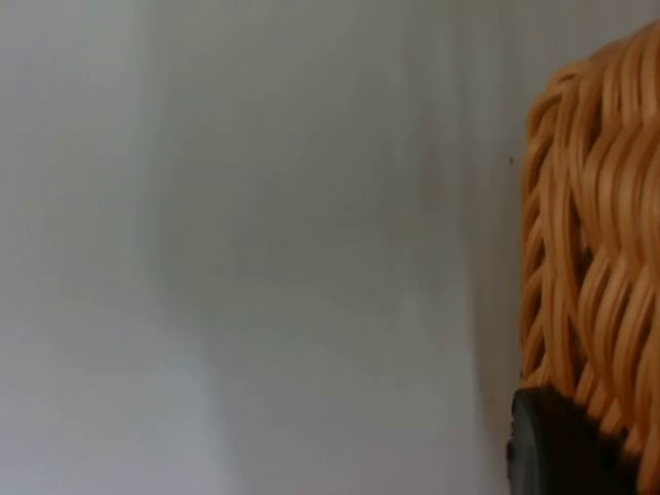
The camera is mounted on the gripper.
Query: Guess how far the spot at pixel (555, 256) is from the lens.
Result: 12.9 cm.
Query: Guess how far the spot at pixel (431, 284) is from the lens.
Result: 18.2 cm.
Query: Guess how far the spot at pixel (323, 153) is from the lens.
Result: 16.2 cm.
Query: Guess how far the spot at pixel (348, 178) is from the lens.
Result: 16.6 cm.
